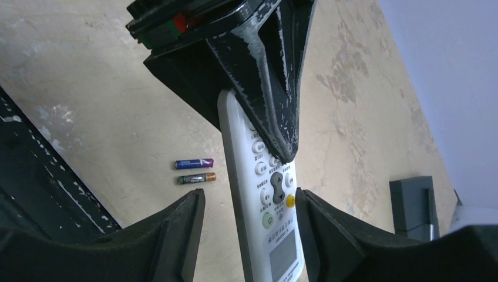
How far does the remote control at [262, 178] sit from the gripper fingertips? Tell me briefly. The gap from the gripper tips to the remote control at [262, 178] is around 1.6 centimeters.
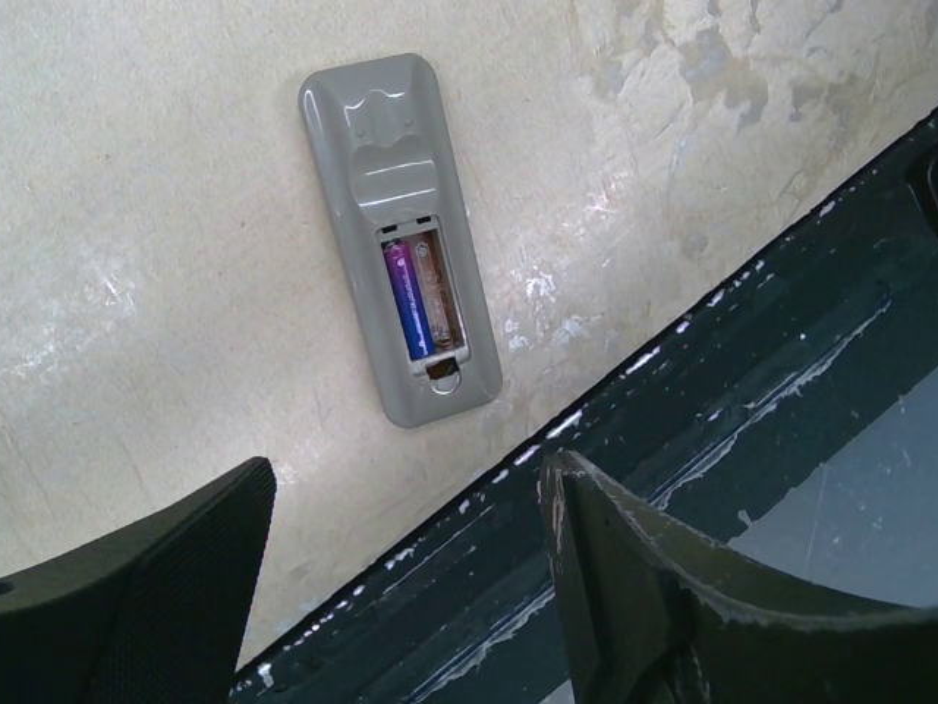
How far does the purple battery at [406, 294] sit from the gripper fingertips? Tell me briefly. The gap from the gripper tips to the purple battery at [406, 294] is around 9.5 centimeters.
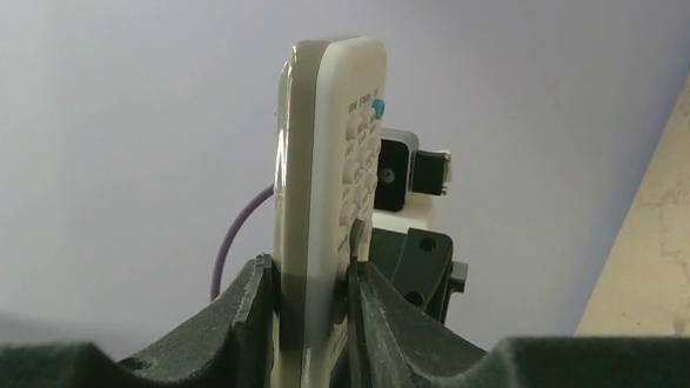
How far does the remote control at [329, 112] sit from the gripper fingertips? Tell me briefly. The gap from the gripper tips to the remote control at [329, 112] is around 5.1 centimeters.
